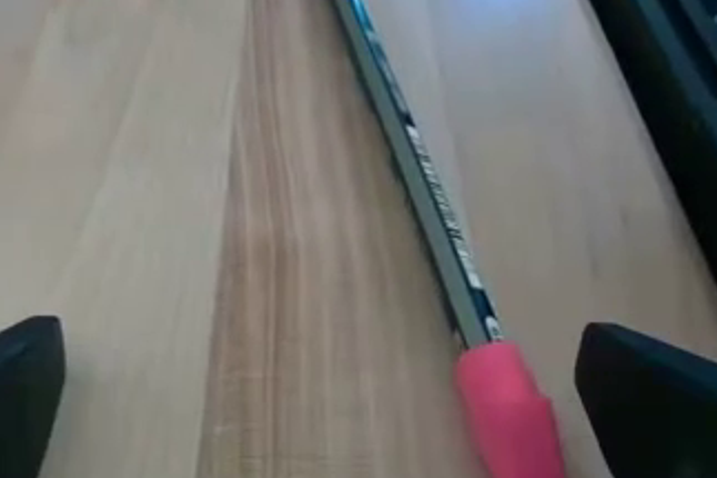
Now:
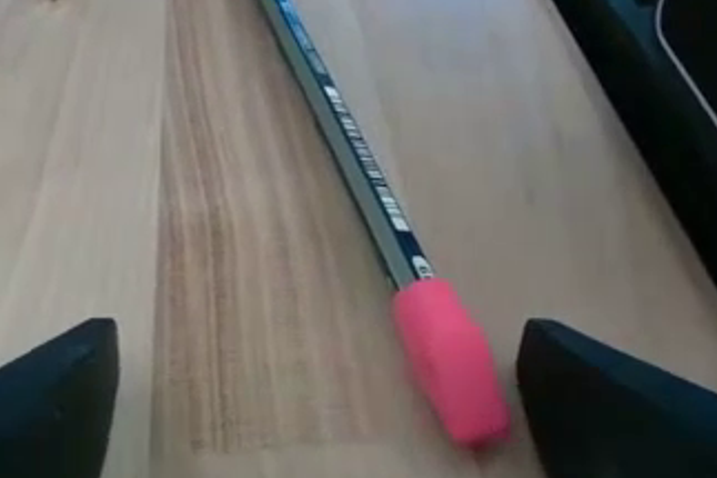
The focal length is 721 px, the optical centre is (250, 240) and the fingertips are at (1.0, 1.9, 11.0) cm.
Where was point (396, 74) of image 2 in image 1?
[473, 123]
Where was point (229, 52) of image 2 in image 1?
[306, 69]
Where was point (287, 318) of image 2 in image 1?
[347, 356]
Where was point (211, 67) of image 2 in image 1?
[286, 82]
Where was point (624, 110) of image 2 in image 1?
[690, 195]
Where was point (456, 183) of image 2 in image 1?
[527, 247]
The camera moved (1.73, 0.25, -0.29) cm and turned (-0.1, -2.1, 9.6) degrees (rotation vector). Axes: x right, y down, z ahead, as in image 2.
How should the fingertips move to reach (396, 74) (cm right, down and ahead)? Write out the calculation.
Same point in image 1: (473, 123)
Lens distortion: small
Without the rotation = (473, 123) rotated by (0.1, 2.1, -9.6) degrees = (479, 82)
Parallax in x = 479 - 396 = 83 px
Pixels from centre = 479 - 250 = 229 px
Depth = (focal length * move right - pixels from centre * move ahead) / parallax = (721 * 1.73 - 229 * (-0.29)) / 83 = (1247.33 - (-66.41)) / 83 = 1313.74 / 83 = 15.8 cm
Right of the camera = (x - centre x) * depth / focal length = (396 - 250) * 15.8 / 721 = 3.2 cm
Down from the camera = (y - centre y) * depth / focal length = (74 - 240) * 15.8 / 721 = -3.6 cm
From the fingertips = (right, down, depth) - fingertips = (3.2, -3.6, 15.8) - (1.0, 1.9, 11.0) = (2.2, -5.5, 4.8) cm
Between the fingers? no
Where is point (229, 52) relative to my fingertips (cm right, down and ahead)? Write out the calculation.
Same point in image 1: (306, 69)
Lens distortion: small
Without the rotation = (306, 69) rotated by (0.1, 2.1, -9.6) degrees = (303, 58)
Parallax in x = 303 - 229 = 74 px
Pixels from centre = 303 - 250 = 53 px
Depth = (focal length * move right - pixels from centre * move ahead) / parallax = (721 * 1.73 - 53 * (-0.29)) / 74 = (1247.33 - (-15.37)) / 74 = 1262.7 / 74 = 17.1 cm
Right of the camera = (x - centre x) * depth / focal length = (229 - 250) * 17.1 / 721 = -0.5 cm
Down from the camera = (y - centre y) * depth / focal length = (52 - 240) * 17.1 / 721 = -4.5 cm
From the fingertips = (right, down, depth) - fingertips = (-0.5, -4.5, 17.1) - (1.0, 1.9, 11.0) = (-1.5, -6.4, 6.1) cm
Between the fingers? no
